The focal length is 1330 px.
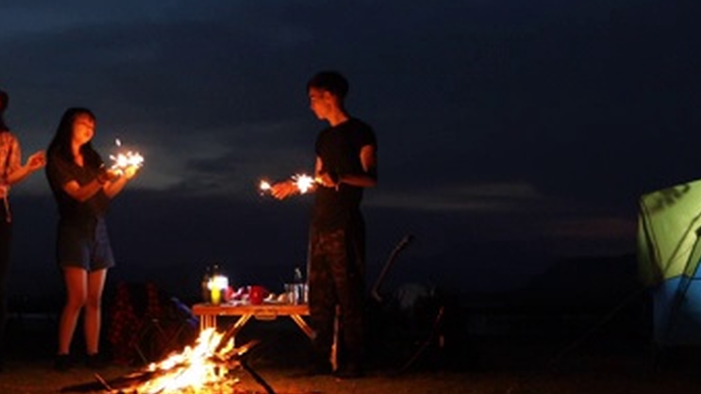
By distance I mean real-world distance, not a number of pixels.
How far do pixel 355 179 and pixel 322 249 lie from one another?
1.97ft

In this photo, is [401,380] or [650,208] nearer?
[401,380]

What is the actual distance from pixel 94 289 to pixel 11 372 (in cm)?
90

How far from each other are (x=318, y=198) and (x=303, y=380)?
132 cm

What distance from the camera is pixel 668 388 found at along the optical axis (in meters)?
9.29

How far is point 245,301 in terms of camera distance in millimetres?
9877

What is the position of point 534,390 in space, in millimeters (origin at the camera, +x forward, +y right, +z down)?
(9023, 1222, 1296)

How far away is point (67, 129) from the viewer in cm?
996

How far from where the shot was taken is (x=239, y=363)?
8.05m

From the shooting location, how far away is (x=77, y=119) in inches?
390

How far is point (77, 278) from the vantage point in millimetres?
9829

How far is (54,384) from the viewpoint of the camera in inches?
354

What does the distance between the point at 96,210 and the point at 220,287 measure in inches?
45.3

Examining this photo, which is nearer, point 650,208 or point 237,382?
point 237,382

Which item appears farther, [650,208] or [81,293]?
[650,208]

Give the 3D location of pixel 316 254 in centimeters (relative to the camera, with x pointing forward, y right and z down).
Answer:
(973, -25, 42)

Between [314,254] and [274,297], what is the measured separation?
2.26 ft

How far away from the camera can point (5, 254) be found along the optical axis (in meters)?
9.93

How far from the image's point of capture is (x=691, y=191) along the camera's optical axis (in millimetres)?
11636

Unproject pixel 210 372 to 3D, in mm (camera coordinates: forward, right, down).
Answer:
(8344, -882, 1105)

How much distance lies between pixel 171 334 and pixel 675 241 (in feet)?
14.3
